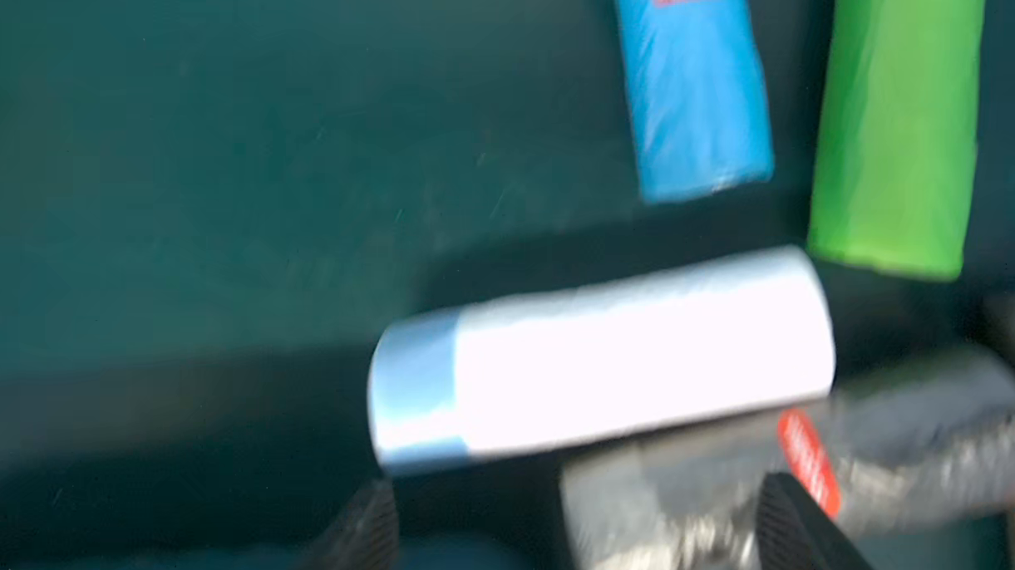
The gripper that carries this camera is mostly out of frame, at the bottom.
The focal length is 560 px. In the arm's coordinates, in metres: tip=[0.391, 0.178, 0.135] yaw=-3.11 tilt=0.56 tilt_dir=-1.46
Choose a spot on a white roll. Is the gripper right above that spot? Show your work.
White roll: pixel (527, 372)
Going straight down, the gripper lands at: (578, 404)
Offset right in the picture ~ -0.016 m
Offset up in the picture ~ 0.010 m
Picture right, in the arm's axes = (cos(yaw), sin(yaw)) = (cos(-3.11), sin(-3.11)) = (-1.000, -0.032)
Picture up, in the arm's axes = (-sin(yaw), cos(yaw)) = (0.032, -1.000)
Move = offset right * picture right + offset up * picture up = -0.016 * (-1.000, -0.032) + 0.010 * (0.032, -1.000) = (0.016, -0.009) m
Target = tip + move = (0.391, 0.178) + (0.016, -0.009) = (0.407, 0.169) m
Length of the move = sqrt(0.016**2 + (-0.009)**2) = 0.018 m
Lined up (within 0.02 m)? 0.018 < 0.02, so yes
